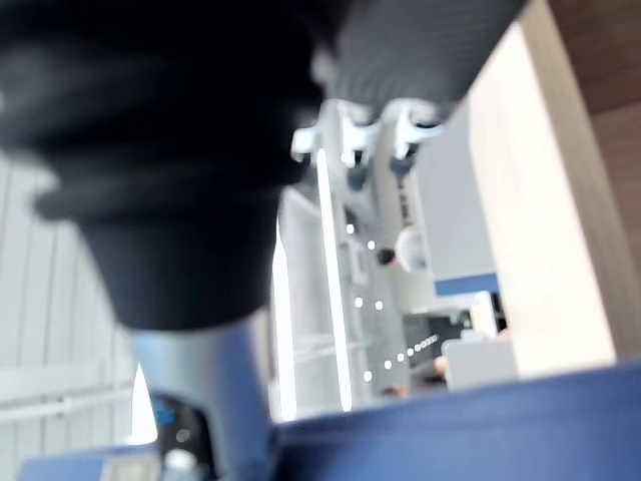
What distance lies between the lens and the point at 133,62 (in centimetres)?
10.3

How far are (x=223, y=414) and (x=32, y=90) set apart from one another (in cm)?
14.7

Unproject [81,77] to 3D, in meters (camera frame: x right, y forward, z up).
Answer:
(-0.067, 0.087, 0.051)

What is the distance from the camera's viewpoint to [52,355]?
168.1 cm

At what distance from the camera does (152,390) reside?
0.144 metres

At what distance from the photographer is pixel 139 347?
0.468ft

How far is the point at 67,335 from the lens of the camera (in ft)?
5.799

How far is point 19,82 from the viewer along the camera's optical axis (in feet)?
0.315

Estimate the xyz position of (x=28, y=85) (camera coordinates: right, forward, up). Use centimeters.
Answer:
(-9.1, 9.4, 5.3)

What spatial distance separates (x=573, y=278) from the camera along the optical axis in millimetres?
208

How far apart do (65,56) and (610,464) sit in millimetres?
231

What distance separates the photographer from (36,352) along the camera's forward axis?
162.6 centimetres

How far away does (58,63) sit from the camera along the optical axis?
0.077m

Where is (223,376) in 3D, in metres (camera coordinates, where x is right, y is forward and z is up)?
(-0.041, 0.139, -0.058)
